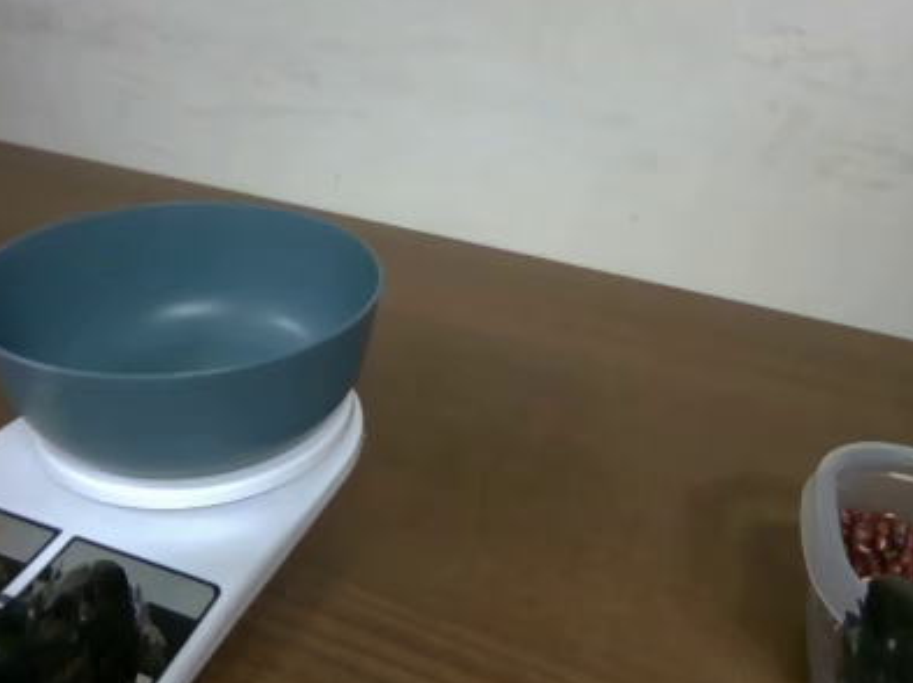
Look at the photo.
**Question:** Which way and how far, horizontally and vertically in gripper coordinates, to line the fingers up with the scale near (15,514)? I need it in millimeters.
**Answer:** 198 millimeters to the left; 122 millimeters down.

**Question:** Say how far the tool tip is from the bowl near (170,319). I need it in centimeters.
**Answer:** 34.8 centimeters.

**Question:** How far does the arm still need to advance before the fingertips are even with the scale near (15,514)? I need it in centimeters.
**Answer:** 17.1 centimeters.

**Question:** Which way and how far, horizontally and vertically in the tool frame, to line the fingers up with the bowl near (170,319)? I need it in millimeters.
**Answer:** 176 millimeters to the left; 87 millimeters down.

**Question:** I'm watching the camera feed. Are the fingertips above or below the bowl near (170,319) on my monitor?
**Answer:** Below.

